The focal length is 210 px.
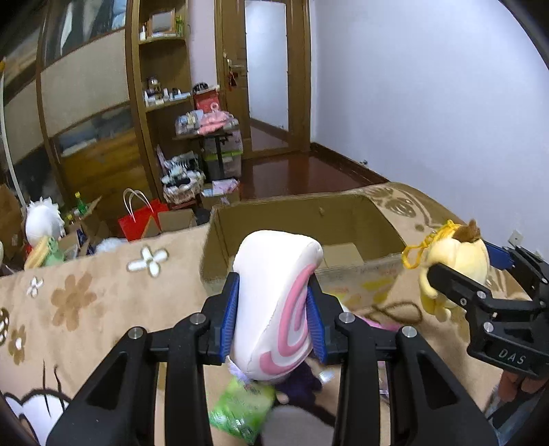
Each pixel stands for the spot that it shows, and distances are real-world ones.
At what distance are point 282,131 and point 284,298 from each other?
2077 mm

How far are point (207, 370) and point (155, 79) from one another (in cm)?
144.5

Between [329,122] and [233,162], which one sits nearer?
[233,162]

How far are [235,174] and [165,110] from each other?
704mm

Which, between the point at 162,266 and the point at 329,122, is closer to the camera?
the point at 162,266

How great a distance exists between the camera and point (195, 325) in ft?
0.227

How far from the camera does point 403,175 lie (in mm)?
1207

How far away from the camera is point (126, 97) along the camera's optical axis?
2.565ft

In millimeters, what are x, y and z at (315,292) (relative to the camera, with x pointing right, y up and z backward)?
(20, -31, -93)

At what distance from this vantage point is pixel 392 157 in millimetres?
1249

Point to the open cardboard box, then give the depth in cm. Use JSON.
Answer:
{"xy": [302, 220], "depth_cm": 32.5}

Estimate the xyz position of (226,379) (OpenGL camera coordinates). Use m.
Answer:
(-0.054, -0.183, -0.197)

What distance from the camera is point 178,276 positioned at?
0.329 meters

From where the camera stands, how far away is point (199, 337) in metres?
0.067

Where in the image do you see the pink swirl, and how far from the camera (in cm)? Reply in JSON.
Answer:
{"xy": [275, 302], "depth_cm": 8.4}

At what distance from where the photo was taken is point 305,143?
80.57 inches

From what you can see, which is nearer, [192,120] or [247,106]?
[192,120]

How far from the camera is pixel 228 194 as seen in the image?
3.908 ft
